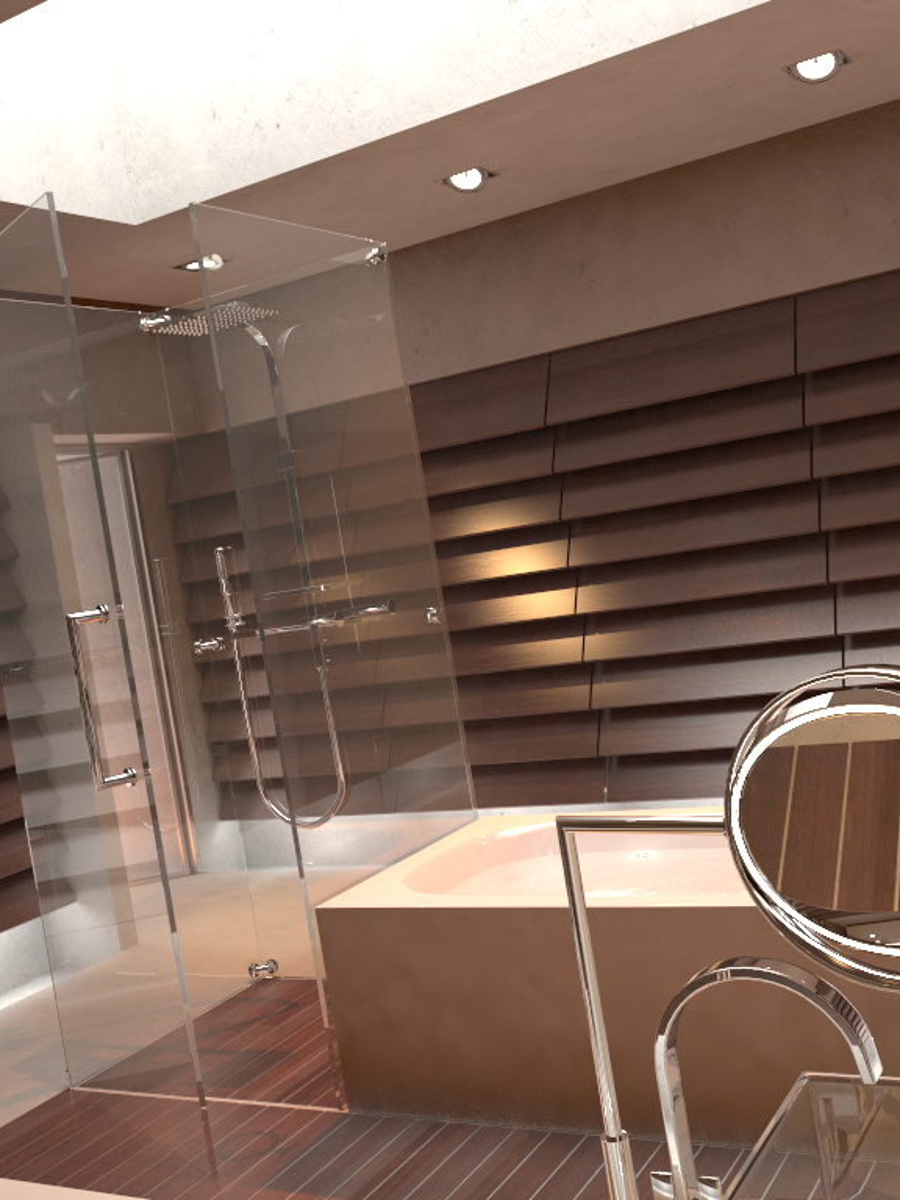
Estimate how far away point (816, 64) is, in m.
3.942
